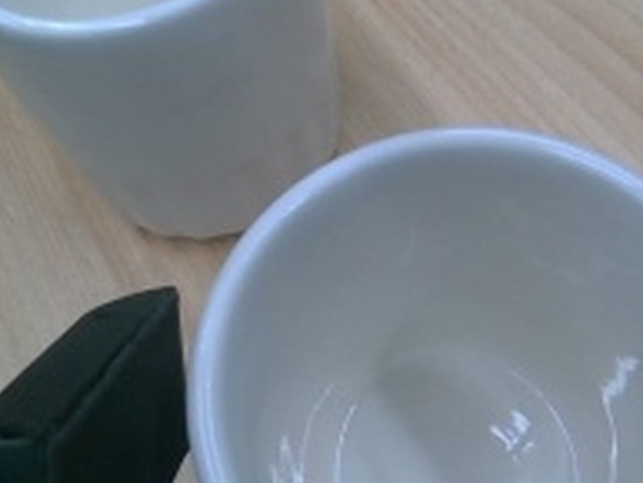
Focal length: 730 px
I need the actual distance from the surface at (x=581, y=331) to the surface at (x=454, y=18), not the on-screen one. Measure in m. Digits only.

0.120

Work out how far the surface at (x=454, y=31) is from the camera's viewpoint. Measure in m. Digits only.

0.188

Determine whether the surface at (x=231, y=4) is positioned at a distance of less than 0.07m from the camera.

Nope.

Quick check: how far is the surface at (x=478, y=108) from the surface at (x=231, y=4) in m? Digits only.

0.083

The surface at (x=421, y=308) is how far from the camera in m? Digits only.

0.106

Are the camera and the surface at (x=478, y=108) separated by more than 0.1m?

Yep.

